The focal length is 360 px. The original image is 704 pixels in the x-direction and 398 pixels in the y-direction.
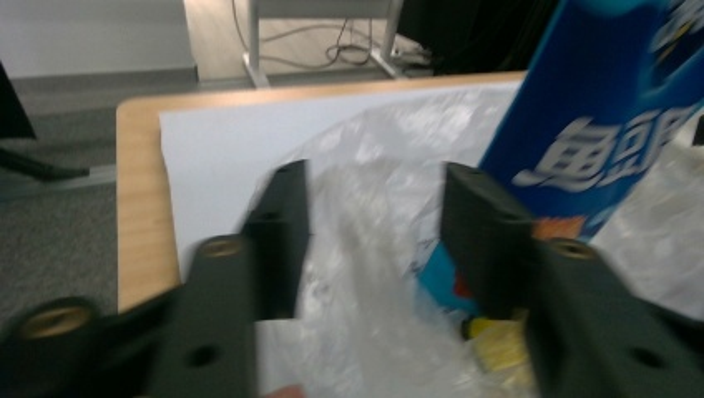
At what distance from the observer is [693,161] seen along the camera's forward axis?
0.337 m

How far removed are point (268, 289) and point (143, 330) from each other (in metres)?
0.026

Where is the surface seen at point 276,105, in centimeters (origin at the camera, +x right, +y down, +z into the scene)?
(-8.9, -11.1, 42.3)

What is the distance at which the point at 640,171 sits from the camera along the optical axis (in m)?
0.194

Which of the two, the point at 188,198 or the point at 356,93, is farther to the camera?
the point at 356,93

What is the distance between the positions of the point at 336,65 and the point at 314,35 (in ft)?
1.270

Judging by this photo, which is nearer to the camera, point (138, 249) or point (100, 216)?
point (138, 249)

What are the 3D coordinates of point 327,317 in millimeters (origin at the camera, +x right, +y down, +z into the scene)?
(-16, 78, 238)

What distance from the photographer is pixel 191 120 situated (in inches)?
14.88

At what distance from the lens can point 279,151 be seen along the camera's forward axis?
36.3 centimetres

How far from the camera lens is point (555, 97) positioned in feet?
0.493

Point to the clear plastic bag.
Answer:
[377,249]

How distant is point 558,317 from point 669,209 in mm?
440

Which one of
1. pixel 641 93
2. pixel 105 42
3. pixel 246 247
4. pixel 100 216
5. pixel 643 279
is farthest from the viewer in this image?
pixel 105 42

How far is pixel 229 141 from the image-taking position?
0.362 meters

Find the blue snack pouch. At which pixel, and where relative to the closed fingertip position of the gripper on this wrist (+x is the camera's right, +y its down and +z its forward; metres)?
(598, 125), offset (0.102, -0.028, 0.048)

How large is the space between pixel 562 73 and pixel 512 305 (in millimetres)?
107

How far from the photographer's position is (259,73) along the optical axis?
1.688 meters

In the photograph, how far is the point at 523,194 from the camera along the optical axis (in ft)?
0.587
